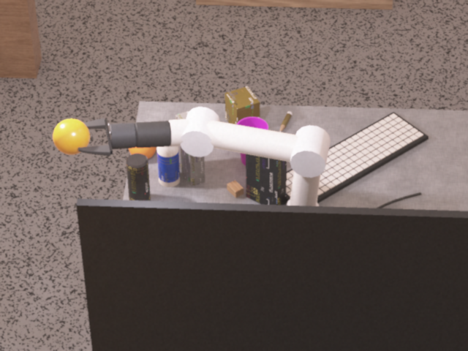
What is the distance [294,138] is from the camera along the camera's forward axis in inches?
132.43

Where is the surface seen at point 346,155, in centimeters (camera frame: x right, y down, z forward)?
(28.6, -5.1, 384.9)

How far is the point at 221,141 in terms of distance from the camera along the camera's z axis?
11.293ft

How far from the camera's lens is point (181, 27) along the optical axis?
5632 mm

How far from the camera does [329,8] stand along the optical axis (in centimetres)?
571.1

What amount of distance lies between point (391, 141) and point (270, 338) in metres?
0.791

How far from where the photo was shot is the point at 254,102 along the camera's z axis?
3.901 metres

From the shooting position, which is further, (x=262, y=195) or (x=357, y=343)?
(x=262, y=195)

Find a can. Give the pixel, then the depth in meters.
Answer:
(138, 177), 3.673 meters

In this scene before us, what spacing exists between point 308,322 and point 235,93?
2.809ft

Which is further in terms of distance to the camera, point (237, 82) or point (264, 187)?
point (237, 82)

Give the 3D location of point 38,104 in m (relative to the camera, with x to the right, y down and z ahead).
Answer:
(-0.681, -0.246, 5.303)

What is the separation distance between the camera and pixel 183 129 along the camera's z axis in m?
3.465

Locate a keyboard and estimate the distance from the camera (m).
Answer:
(364, 153), 3.853 m

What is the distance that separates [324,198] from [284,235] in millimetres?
655

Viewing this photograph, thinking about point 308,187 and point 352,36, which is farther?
point 352,36

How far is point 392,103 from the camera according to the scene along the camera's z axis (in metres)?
5.286

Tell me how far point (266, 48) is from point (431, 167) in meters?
1.788

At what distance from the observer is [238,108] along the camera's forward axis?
3885mm
